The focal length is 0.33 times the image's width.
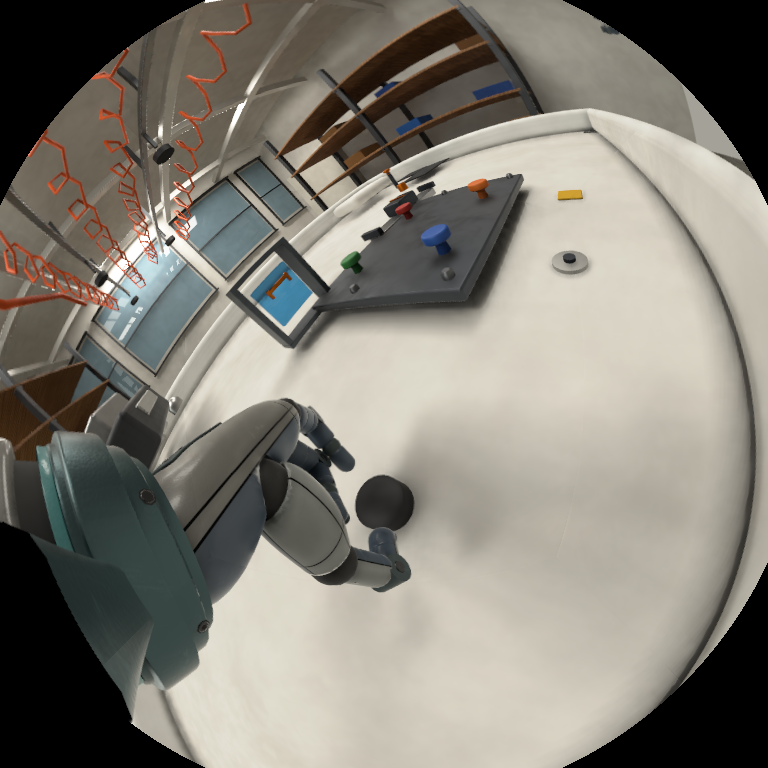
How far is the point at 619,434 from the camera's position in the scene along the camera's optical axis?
0.117 m

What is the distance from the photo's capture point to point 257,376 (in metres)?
0.548

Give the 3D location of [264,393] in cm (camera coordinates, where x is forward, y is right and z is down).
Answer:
(46.4, -23.5, 1.9)

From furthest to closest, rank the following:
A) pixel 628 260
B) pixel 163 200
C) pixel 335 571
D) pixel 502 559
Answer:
pixel 163 200 > pixel 628 260 > pixel 502 559 > pixel 335 571

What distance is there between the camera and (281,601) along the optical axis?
17.8 cm

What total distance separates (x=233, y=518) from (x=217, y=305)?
7741mm

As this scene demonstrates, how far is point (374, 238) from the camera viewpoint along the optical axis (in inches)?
21.09

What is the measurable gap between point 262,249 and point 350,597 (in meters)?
8.327

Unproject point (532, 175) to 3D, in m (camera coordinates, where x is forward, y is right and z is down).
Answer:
(0.415, 0.378, -0.530)

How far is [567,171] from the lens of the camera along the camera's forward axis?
345 millimetres

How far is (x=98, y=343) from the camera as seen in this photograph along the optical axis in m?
3.521

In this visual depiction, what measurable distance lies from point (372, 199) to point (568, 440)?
1.879 meters

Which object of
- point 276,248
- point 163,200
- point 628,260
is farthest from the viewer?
point 163,200

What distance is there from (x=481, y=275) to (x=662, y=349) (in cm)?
23.3

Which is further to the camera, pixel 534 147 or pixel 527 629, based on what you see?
pixel 534 147

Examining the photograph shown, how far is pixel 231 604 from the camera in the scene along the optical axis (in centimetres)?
20.2

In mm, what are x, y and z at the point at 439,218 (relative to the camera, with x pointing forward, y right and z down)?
(397, 103, -307)

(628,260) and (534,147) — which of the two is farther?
(534,147)

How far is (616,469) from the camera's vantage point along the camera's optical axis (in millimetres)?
108

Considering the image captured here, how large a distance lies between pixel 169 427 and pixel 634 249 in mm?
1732

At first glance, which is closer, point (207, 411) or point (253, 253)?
point (207, 411)

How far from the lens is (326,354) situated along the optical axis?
1.310 feet

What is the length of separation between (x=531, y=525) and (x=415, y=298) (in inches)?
10.15
